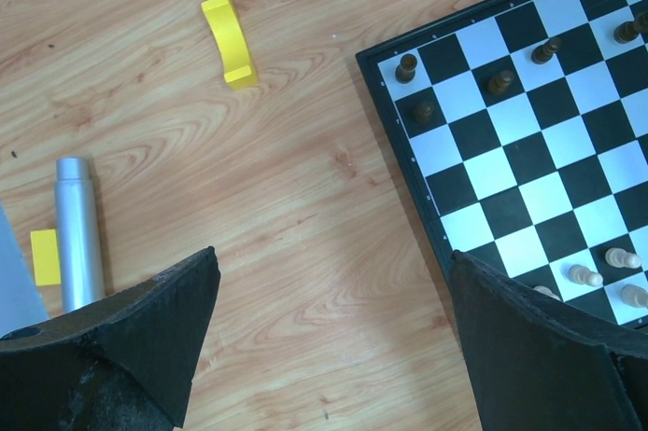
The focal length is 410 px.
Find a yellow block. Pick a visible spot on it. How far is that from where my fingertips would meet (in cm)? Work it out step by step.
Where the fingertips would meet: pixel (333, 258), depth ≈ 14.9 cm
Yellow block: pixel (42, 237), depth ≈ 36.2 cm
Ahead = object depth - fingertip depth = 36.2 - 14.9 = 21.3 cm
Right of the fingertips ≈ -26.5 cm
Down from the fingertips ≈ 0.7 cm
Total distance = sqrt(ahead^2 + right^2 + down^2) = sqrt(21.3^2 + (-26.5)^2 + 0.7^2) = 34.0 cm
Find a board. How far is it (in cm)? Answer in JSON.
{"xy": [567, 169], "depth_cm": 34.1}
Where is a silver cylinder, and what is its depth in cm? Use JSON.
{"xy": [80, 268], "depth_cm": 35.4}
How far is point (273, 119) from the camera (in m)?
0.375
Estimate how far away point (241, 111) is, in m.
0.377
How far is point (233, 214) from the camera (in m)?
0.378
